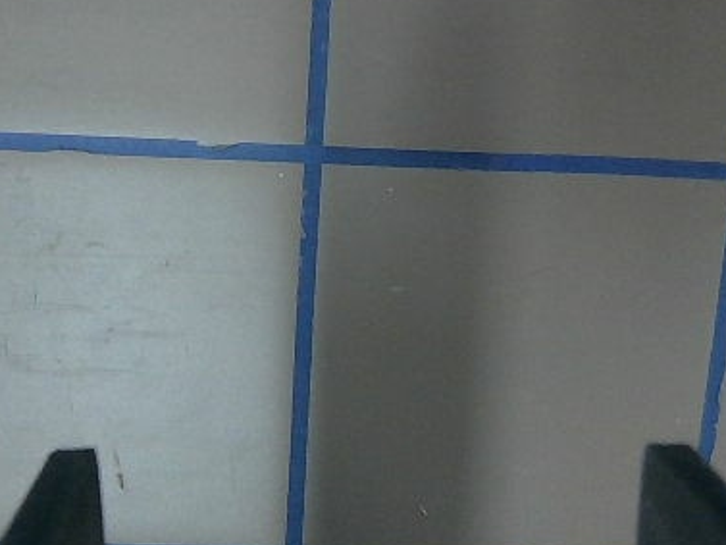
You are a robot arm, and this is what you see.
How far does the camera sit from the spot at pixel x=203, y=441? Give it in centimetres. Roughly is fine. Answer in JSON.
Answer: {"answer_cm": 51}
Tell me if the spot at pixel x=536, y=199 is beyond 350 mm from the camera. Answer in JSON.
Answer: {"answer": true}
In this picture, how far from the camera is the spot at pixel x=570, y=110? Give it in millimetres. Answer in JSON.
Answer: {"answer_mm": 490}
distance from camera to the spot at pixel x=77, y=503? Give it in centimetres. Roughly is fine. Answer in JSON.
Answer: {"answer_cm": 13}
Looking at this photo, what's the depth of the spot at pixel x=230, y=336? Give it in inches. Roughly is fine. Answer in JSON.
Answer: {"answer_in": 20}
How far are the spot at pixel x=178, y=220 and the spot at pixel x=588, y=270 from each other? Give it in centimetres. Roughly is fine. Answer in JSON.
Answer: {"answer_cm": 23}
